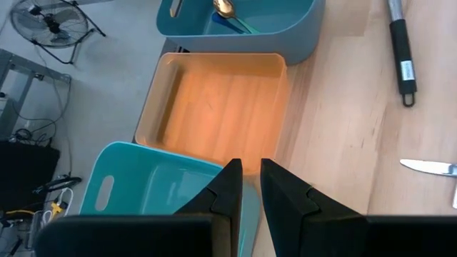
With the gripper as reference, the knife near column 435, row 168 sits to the right.
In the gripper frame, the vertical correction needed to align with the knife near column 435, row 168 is 8.5 centimetres down.
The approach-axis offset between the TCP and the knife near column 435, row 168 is 15.5 centimetres.
